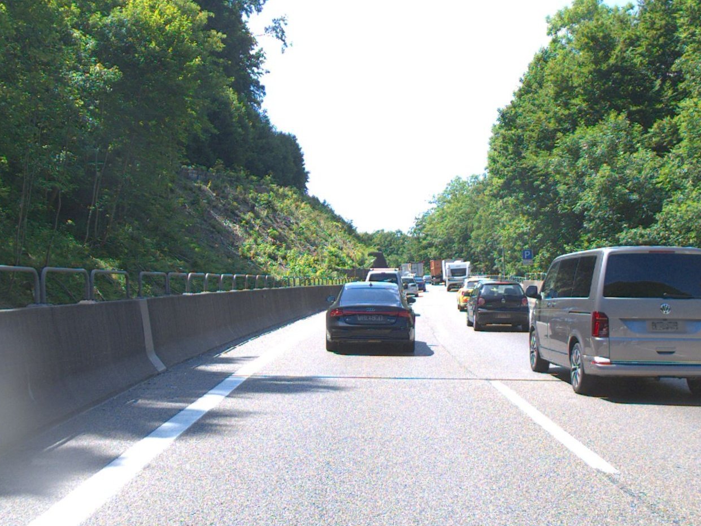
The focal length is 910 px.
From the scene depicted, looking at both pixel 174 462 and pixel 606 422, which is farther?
pixel 606 422

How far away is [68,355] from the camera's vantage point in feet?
33.4

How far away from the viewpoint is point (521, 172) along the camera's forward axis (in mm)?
67251

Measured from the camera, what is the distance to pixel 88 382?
1059 centimetres

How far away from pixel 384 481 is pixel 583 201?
46.0 m

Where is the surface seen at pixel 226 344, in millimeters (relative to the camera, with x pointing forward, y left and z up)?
(20247, 2764, -1727)

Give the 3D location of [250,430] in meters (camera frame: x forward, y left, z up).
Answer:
(9.27, 1.02, -1.63)

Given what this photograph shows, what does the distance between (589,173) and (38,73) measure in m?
30.6

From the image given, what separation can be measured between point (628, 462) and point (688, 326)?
4.04 metres

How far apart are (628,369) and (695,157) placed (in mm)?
26676

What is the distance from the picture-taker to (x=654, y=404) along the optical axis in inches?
450

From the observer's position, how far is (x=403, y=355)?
18.2 meters

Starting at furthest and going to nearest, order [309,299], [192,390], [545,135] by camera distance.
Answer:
[545,135], [309,299], [192,390]

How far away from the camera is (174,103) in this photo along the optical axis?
5978 centimetres

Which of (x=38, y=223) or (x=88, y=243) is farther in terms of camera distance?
(x=88, y=243)

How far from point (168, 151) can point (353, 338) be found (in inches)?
1682

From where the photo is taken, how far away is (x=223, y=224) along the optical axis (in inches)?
3090

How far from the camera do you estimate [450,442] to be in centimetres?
867

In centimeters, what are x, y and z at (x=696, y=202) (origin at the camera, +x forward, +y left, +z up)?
(3393, -1274, 212)

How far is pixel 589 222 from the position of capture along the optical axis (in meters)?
54.1

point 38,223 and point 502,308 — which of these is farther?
point 38,223

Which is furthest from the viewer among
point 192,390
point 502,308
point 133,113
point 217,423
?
point 133,113

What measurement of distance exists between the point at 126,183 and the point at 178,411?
58021mm
